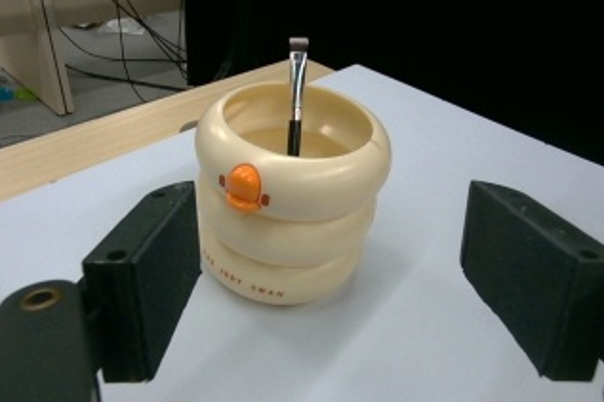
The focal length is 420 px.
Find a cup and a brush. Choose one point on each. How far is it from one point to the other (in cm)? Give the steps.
Cup: at (290, 208), depth ~ 18.8 cm
Brush: at (296, 94), depth ~ 23.8 cm
Gap across the image ~ 6.2 cm
Depth gap = 23.8 - 18.8 = 5.0 cm
Straight-line distance = sqrt(gap across the image**2 + depth gap**2) = sqrt(6.2**2 + 5.0**2) = 8.0 cm
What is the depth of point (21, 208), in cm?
27.4
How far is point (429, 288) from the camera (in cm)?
26.7
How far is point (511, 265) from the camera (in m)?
0.084
